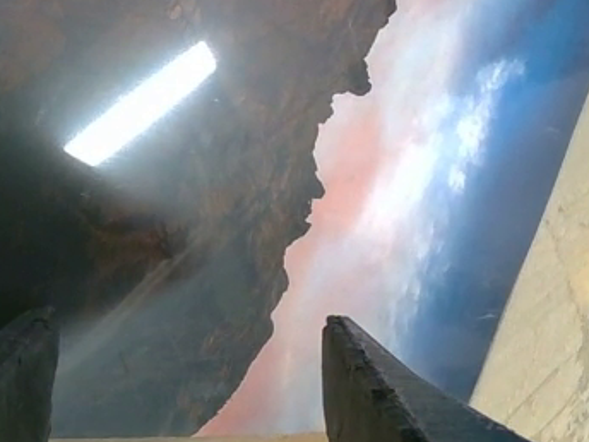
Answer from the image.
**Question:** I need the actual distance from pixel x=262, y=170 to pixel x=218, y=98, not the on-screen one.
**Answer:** 2.2cm.

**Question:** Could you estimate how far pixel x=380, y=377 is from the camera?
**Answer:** 10.7cm.

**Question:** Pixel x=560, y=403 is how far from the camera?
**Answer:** 31.4cm.

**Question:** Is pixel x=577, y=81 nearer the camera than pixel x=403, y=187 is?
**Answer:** No.

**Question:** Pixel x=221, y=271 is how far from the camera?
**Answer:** 17.3cm.

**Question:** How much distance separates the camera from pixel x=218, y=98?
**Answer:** 15.7cm.

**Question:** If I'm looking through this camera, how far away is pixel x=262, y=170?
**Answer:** 17.1cm.

